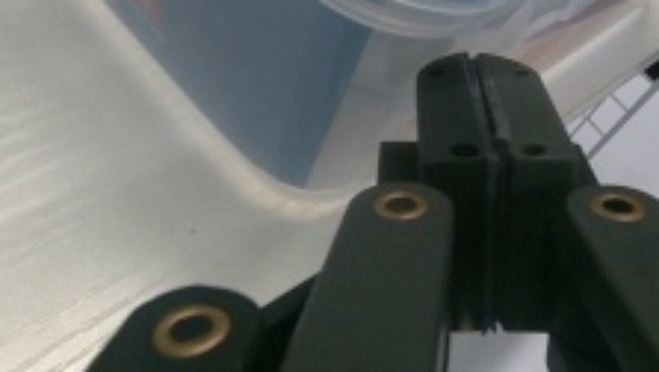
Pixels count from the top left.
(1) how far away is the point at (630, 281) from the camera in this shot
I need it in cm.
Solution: ~6.1cm
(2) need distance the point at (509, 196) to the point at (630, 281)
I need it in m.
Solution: ~0.024m
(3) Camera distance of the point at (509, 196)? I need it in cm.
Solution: ~8.3cm
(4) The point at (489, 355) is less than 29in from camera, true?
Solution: yes
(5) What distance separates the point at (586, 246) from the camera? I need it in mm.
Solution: ~68mm
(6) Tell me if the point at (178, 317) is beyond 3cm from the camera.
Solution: yes
